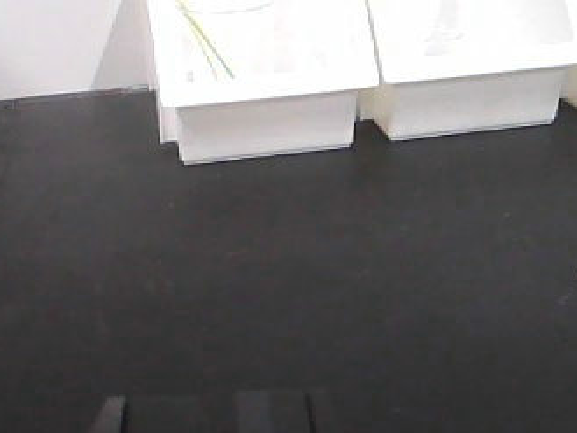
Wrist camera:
I'd like the distance from the camera to pixel <160, 369>.
(A) 26 in
(B) 16 in
(C) 10 in
(D) 41 in
B
I'd like the distance from the camera to pixel <427, 384>.
(A) 8 in
(B) 16 in
B
I'd like the distance from the camera to pixel <479, 63>.
(A) 49 in
(B) 25 in
B
